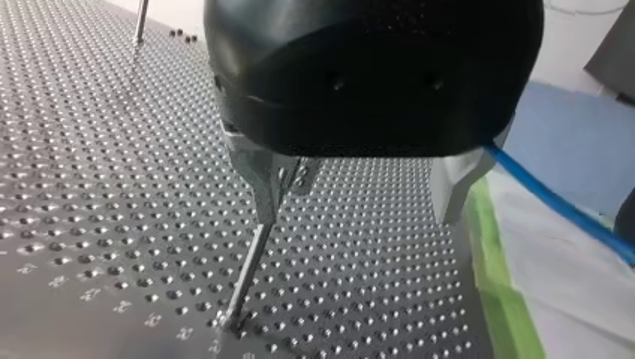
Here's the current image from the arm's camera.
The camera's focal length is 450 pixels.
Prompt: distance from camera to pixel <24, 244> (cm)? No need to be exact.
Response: Approximately 28 centimetres

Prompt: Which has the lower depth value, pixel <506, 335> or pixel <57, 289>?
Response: Pixel <57, 289>

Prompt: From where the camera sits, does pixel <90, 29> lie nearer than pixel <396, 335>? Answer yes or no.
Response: No

